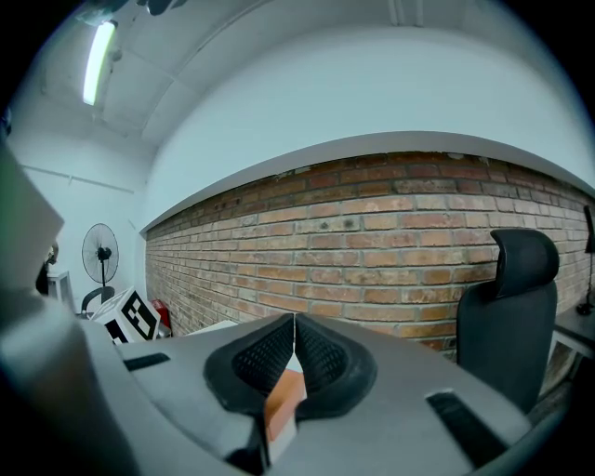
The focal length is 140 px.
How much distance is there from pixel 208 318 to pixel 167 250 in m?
0.89

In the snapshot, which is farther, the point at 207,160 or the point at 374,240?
the point at 207,160

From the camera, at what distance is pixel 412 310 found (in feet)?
1.07

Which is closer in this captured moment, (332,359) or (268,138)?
(332,359)

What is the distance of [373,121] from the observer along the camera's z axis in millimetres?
286

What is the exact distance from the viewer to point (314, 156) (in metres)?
0.42

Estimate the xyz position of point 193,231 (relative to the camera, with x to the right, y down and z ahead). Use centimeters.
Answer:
(-72.0, -5.1, 83.9)

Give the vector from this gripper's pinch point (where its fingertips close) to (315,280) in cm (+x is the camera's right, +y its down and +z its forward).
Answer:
(6.7, 8.7, 36.1)

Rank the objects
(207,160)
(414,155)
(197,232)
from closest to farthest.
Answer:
(414,155), (207,160), (197,232)

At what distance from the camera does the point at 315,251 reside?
47.8 centimetres

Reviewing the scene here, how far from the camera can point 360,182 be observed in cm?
43.3

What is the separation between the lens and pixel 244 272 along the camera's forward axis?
60.2cm

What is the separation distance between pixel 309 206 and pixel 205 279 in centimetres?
72.1

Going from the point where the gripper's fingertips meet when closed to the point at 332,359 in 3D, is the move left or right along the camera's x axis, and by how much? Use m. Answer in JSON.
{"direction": "right", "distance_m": 0.026}

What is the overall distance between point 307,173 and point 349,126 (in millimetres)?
235

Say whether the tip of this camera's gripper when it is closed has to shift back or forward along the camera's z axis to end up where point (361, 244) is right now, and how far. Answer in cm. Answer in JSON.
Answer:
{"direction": "forward", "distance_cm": 31.2}

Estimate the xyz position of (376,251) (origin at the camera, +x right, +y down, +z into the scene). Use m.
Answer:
(0.238, 0.037, 0.397)

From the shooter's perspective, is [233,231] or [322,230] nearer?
[322,230]

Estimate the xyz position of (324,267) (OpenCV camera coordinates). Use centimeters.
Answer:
(9.0, 9.4, 46.1)

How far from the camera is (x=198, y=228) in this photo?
0.81 metres

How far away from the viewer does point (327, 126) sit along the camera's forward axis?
0.34m

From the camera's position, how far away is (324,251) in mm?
465

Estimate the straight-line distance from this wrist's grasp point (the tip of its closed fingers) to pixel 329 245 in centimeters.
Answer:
37.2

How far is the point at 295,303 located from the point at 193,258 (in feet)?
2.51

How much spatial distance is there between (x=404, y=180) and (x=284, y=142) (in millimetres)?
409

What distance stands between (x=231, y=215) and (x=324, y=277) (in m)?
0.55

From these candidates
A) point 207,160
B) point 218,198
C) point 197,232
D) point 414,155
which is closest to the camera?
point 414,155
